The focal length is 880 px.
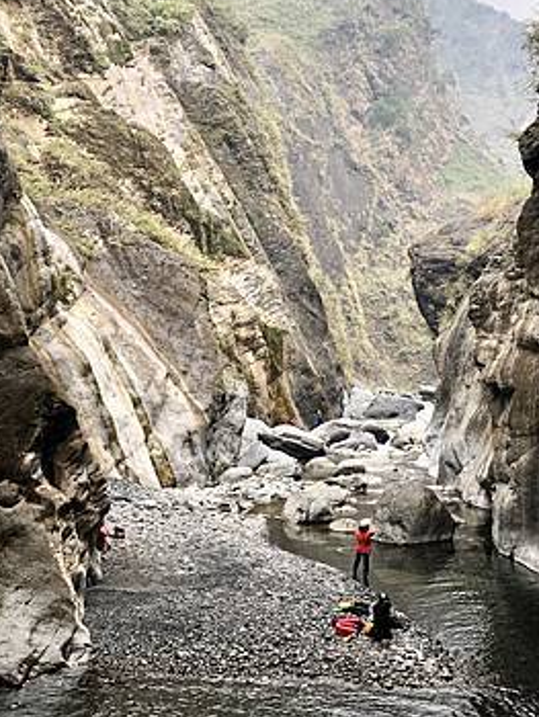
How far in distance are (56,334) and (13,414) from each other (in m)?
14.0

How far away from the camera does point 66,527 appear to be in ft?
50.3

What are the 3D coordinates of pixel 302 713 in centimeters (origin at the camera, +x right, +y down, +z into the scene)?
(43, 476, 1144)

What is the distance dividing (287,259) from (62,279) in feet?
107

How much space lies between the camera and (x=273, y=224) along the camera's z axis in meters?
61.4

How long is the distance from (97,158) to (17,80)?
5.66m

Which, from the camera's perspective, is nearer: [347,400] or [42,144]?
[42,144]

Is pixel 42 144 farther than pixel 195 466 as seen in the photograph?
Yes

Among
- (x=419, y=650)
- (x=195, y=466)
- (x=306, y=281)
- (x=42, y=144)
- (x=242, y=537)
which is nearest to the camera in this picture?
(x=419, y=650)

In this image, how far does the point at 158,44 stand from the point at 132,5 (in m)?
3.42

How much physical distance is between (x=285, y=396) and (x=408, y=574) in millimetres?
25679

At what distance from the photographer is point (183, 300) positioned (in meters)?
37.7

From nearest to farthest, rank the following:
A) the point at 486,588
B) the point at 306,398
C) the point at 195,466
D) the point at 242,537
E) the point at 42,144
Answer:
the point at 486,588, the point at 242,537, the point at 195,466, the point at 42,144, the point at 306,398

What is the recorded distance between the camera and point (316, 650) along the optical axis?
14220 millimetres

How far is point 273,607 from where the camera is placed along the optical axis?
16.6 m

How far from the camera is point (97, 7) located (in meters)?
53.1

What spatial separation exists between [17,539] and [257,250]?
44.1 meters

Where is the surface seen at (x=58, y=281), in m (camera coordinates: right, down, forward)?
(-6.98, -2.51, 29.73)

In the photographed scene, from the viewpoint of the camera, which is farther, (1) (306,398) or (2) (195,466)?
(1) (306,398)

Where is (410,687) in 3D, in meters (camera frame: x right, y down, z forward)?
(2.10, 4.90, 12.67)

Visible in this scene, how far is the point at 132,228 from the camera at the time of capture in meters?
38.0

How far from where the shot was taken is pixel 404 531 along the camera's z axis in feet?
77.9

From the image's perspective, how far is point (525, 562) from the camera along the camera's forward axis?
22121mm
